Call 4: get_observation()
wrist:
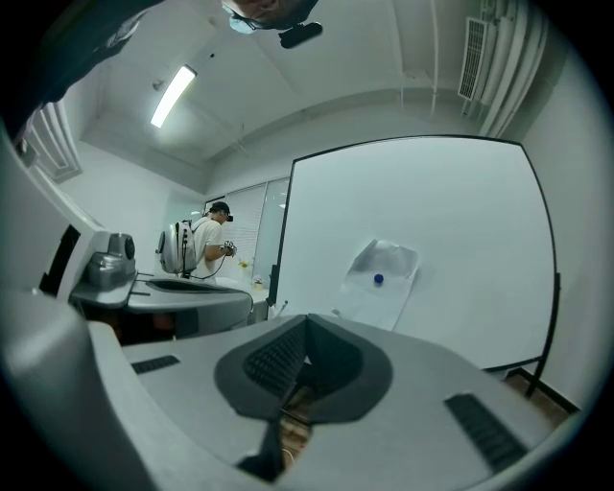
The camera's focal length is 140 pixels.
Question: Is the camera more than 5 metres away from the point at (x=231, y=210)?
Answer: No.

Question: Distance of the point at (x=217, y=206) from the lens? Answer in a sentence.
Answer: The depth at the point at (x=217, y=206) is 1.28 metres.

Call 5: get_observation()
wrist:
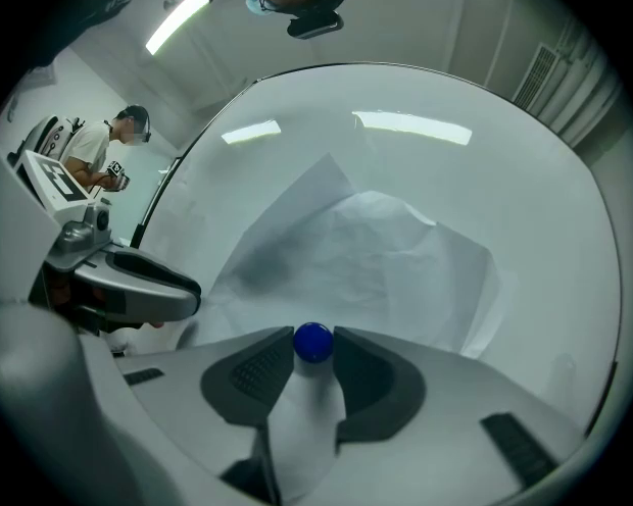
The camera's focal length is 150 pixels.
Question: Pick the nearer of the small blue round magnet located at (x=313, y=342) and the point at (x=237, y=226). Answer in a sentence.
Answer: Of the point at (x=237, y=226) and the small blue round magnet located at (x=313, y=342), the one nearer the lens is the small blue round magnet located at (x=313, y=342).

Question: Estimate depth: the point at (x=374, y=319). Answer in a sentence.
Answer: The camera sees the point at (x=374, y=319) at a depth of 0.10 metres.

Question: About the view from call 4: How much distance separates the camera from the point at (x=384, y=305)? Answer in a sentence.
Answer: The point at (x=384, y=305) is at a depth of 0.40 metres.

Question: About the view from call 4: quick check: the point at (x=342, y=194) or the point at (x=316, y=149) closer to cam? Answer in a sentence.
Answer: Of the point at (x=342, y=194) and the point at (x=316, y=149), the camera is closer to the point at (x=342, y=194).

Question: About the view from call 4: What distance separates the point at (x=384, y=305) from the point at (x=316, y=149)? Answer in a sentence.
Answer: The actual distance between the point at (x=384, y=305) and the point at (x=316, y=149) is close to 2.06 metres.

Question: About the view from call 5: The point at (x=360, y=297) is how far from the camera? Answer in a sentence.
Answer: From where the picture was taken, the point at (x=360, y=297) is about 0.10 metres away.

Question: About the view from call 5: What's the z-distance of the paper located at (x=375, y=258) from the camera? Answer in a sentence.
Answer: The distance between the lens and the paper located at (x=375, y=258) is 0.10 metres.

